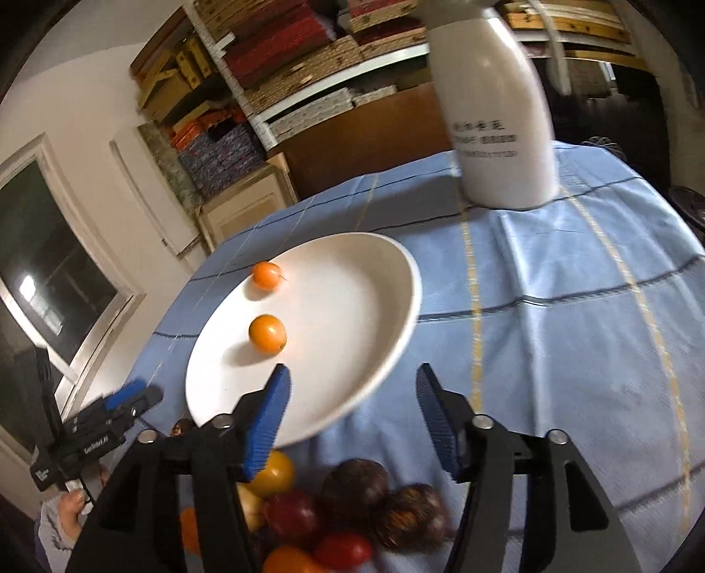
<question>Is it true or false that the smaller orange at (268, 335) lies on the side of the white thermos jug opposite the left?</question>
<answer>false</answer>
<question>Assuming grippers parked at each side edge of the image and the closer one picks things up, will the right gripper pick up the white thermos jug?</question>
<answer>yes</answer>
